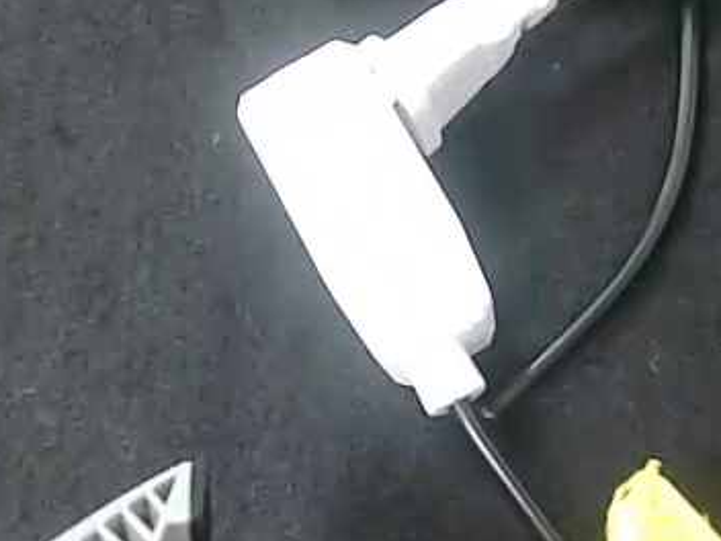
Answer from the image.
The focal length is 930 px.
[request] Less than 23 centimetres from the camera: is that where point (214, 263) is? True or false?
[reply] true
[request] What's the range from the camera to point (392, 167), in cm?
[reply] 14.1 centimetres
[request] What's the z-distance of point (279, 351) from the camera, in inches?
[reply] 6.3 inches
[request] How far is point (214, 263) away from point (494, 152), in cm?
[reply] 5.3 centimetres
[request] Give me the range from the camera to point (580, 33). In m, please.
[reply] 0.173 metres
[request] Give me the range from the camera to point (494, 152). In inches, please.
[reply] 6.6 inches
